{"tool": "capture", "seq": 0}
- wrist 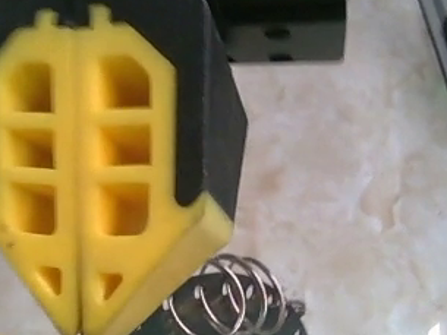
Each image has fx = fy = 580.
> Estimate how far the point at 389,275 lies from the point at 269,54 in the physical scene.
270mm
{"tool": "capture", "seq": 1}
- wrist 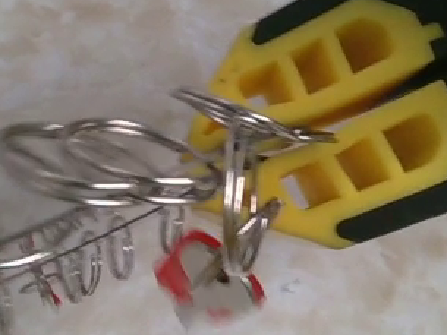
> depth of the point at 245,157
133mm
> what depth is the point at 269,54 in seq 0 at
157mm
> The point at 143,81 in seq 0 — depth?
111mm
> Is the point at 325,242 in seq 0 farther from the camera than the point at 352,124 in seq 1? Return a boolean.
True
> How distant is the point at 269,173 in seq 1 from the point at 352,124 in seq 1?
21mm
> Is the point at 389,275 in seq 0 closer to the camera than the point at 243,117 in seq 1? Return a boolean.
False
